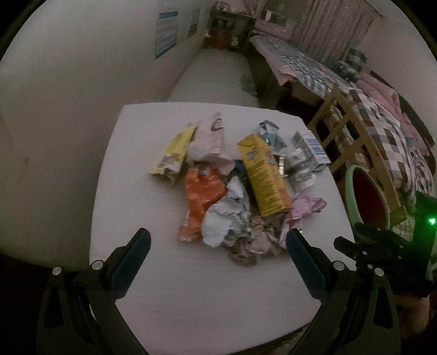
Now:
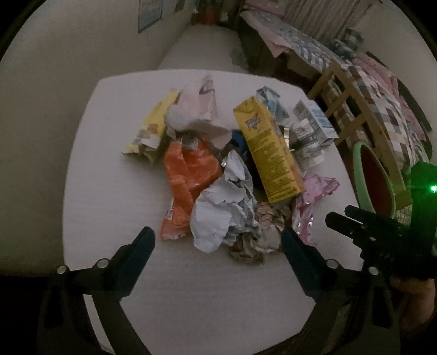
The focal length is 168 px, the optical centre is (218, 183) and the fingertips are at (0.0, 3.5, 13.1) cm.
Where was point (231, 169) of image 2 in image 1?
[233, 190]
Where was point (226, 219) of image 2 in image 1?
[227, 224]
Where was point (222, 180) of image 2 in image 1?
[226, 197]
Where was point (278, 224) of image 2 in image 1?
[269, 232]
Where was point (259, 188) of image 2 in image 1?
[254, 205]
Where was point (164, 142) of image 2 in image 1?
[183, 167]
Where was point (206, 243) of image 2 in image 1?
[212, 239]
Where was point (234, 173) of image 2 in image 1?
[235, 193]
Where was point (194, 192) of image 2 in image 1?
[205, 206]
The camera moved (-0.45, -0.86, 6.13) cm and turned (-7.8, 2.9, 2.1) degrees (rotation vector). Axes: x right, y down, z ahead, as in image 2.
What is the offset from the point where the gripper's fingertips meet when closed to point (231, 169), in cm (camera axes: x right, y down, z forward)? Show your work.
In image 1: (233, 190)
Lens distortion: small
With the camera's turn undone = (233, 190) rotated by (7.8, -2.9, -2.1) degrees = (224, 167)
Parallax in x = 224 - 231 = -7 px, too small to triangulate
Estimated depth: about 15.7 cm
Right of the camera = (x - centre x) * depth / focal length = (231 - 218) * 15.7 / 168 = 1.2 cm
Down from the camera = (y - centre y) * depth / focal length = (169 - 183) * 15.7 / 168 = -1.3 cm
From the fingertips = (right, down, depth) - fingertips = (1.2, -1.3, 15.7) - (0.0, 3.5, 13.1) = (1.2, -4.8, 2.6) cm
Between the fingers? no
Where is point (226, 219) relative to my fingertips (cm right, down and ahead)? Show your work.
In image 1: (227, 224)
Lens distortion: small
With the camera's turn undone = (227, 224) rotated by (7.8, -2.9, -2.1) degrees = (219, 200)
Parallax in y = 200 - 219 = -19 px
Pixels from centre = 200 - 183 = 17 px
Depth = (focal length * move down - pixels from centre * move ahead) / parallax = (168 * (-0.86) - 17 * 6.13) / (-19) = (-144.48 - 104.21) / (-19) = -248.69 / (-19) = 13.1 cm
Right of the camera = (x - centre x) * depth / focal length = (226 - 218) * 13.1 / 168 = 0.6 cm
Down from the camera = (y - centre y) * depth / focal length = (219 - 183) * 13.1 / 168 = 2.8 cm
From the fingertips = (right, down, depth) - fingertips = (0.6, 2.8, 13.1) - (0.0, 3.5, 13.1) = (0.6, -0.7, 0.0) cm
Between the fingers? yes
